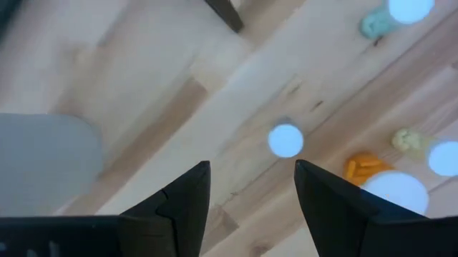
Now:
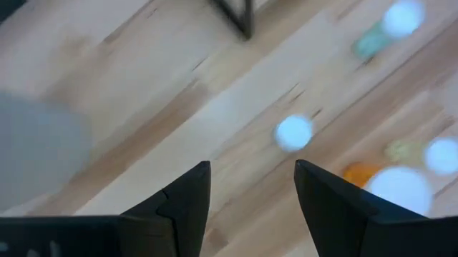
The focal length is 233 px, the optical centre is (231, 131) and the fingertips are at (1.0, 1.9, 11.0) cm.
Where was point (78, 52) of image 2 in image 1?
[77, 58]
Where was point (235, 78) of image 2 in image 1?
[230, 73]
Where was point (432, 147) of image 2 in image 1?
[436, 147]
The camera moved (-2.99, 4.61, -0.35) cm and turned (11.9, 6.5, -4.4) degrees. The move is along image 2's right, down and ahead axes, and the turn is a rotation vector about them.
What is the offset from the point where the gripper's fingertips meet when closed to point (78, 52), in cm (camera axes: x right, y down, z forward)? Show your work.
Same point in image 1: (77, 58)
Lens distortion: small
Corrected for the turn = (77, 58) rotated by (-11.9, -6.5, 4.4) degrees = (49, 92)
Shift in y = 92 - 52 = 40 px
Pixels from centre = 92 - 131 = -39 px
Depth = (focal length * move down - pixels from centre * move ahead) / shift = (233 * 4.61 - (-39) * (-0.35)) / 40 = (1074.13 - 13.65) / 40 = 1060.48 / 40 = 26.5 cm
Right of the camera ≈ -17.7 cm
Down from the camera ≈ -9.1 cm
Offset = (right, down, depth) - fingertips = (-17.7, -9.1, 26.5) - (1.0, 1.9, 11.0) = (-18.7, -11.0, 15.5) cm
Is that point where the fingertips would close? no
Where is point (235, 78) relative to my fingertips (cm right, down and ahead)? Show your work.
Same point in image 1: (230, 73)
Lens distortion: small
Corrected for the turn = (230, 73) rotated by (-11.9, -6.5, 4.4) degrees = (206, 121)
Shift in y = 121 - 78 = 43 px
Pixels from centre = 121 - 131 = -10 px
Depth = (focal length * move down - pixels from centre * move ahead) / shift = (233 * 4.61 - (-10) * (-0.35)) / 43 = (1074.13 - 3.5) / 43 = 1070.63 / 43 = 24.9 cm
Right of the camera = (x - centre x) * depth / focal length = (235 - 231) * 24.9 / 233 = 0.4 cm
Down from the camera = (y - centre y) * depth / focal length = (78 - 131) * 24.9 / 233 = -5.7 cm
Offset = (right, down, depth) - fingertips = (0.4, -5.7, 24.9) - (1.0, 1.9, 11.0) = (-0.6, -7.6, 13.9) cm
Is that point where the fingertips would close? no
